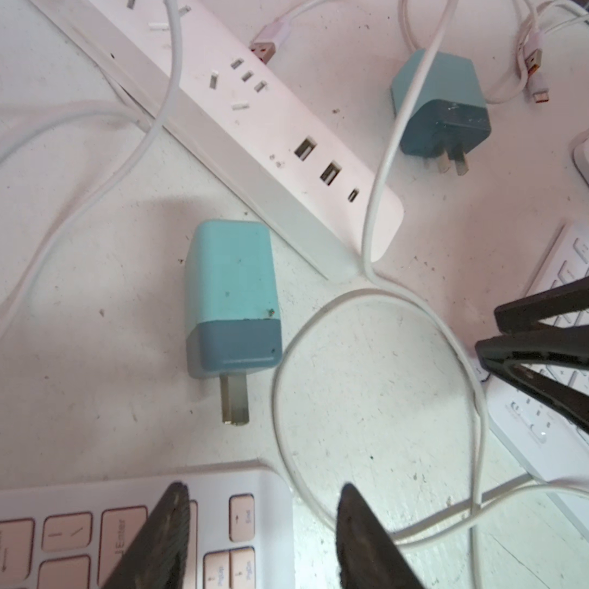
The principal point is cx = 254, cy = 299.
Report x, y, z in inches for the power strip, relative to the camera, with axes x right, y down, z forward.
(-0.3, -2.6, 5.7)
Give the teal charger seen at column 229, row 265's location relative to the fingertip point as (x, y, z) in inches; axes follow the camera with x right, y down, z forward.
(-0.4, -2.4, 0.8)
